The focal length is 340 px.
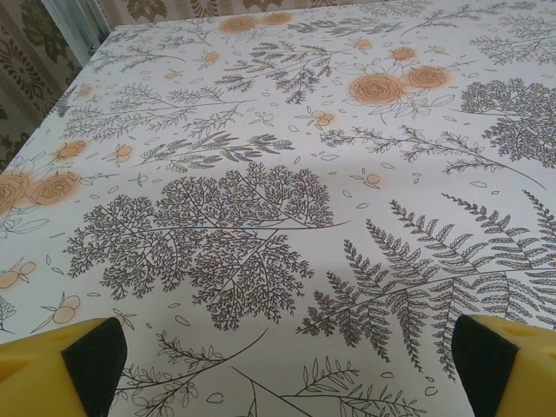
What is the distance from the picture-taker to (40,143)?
0.864 feet

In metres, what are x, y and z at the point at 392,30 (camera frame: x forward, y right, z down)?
(0.309, 0.102, -0.164)

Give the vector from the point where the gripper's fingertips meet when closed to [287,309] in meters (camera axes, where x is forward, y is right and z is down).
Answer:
(0.066, 0.001, 0.013)

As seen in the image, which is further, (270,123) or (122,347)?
(270,123)

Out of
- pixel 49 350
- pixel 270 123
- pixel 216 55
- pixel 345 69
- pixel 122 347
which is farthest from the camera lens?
pixel 216 55

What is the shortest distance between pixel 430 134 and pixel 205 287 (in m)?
0.170

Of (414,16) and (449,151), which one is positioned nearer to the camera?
(449,151)

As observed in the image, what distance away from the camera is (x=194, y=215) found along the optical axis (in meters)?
0.202

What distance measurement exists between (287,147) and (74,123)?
18.2 centimetres

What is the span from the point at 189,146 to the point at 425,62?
0.199 metres

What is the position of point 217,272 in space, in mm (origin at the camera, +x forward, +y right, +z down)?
(177, -33, 33)

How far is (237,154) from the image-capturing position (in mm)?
230

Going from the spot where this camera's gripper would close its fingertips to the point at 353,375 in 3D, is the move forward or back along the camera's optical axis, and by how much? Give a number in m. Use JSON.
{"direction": "forward", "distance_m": 0.046}

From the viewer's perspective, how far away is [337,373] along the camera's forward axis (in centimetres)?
14.1

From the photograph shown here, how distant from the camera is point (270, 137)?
0.777 feet

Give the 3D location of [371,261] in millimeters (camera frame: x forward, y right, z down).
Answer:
(171, 46, 26)

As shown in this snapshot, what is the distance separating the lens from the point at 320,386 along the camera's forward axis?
139 millimetres

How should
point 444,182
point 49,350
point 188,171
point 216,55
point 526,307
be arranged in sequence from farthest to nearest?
point 216,55 > point 188,171 > point 444,182 > point 526,307 > point 49,350

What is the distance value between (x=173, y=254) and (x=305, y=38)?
242 millimetres

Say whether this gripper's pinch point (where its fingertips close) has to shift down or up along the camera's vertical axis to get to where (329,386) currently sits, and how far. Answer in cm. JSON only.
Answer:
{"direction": "down", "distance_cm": 3.9}

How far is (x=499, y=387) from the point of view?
0.246ft

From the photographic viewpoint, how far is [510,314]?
0.147 metres

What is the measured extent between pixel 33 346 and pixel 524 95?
0.297 m

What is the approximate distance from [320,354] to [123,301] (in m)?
0.102

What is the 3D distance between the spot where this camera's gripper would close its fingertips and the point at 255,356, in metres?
0.064

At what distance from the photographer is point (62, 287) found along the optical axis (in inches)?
7.15

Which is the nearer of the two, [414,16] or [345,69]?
[345,69]
